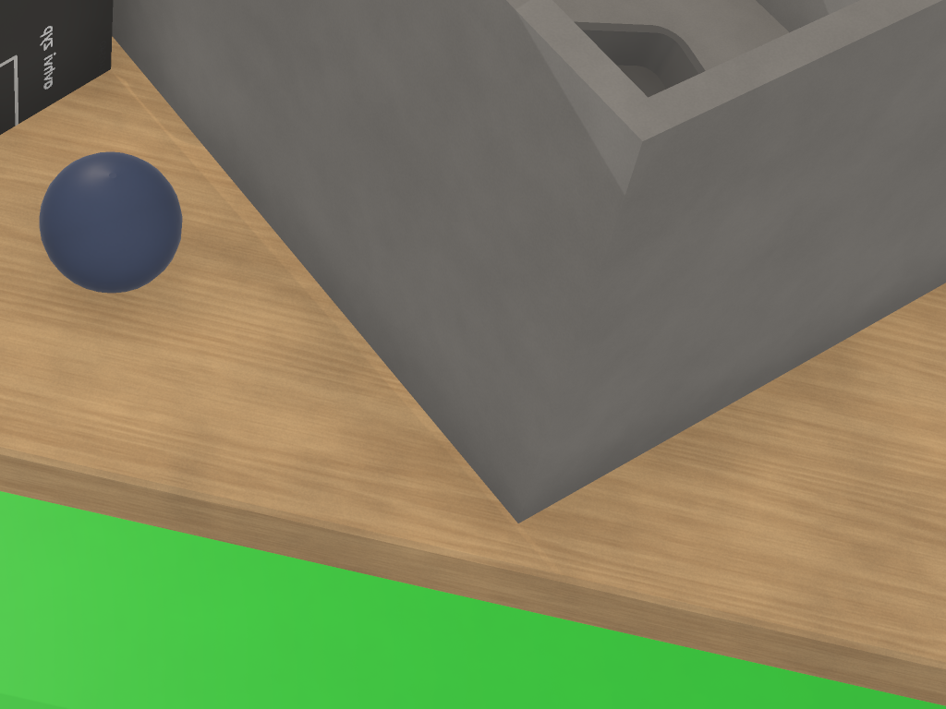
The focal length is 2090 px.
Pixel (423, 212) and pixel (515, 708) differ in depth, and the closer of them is pixel (423, 212).
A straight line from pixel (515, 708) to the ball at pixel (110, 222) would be 0.986 m long.
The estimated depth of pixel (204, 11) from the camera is 0.856 m.
